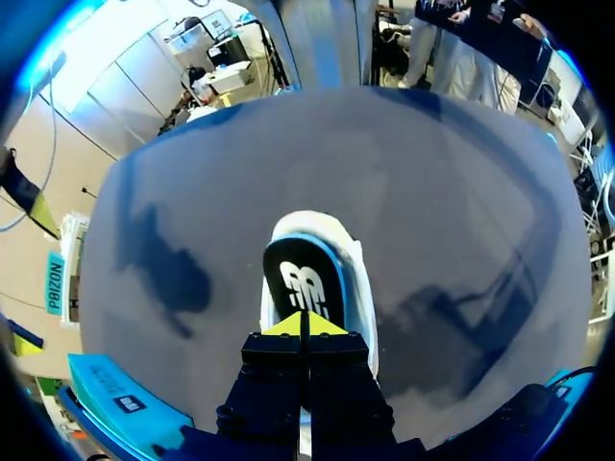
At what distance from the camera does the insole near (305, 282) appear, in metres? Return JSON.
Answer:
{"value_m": 0.141}
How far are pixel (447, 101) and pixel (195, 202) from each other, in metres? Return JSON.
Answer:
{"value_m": 0.546}
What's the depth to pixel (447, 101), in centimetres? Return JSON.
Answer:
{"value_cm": 28.3}
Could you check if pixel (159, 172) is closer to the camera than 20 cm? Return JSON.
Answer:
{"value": false}
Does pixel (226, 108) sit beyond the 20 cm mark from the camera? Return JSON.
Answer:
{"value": true}
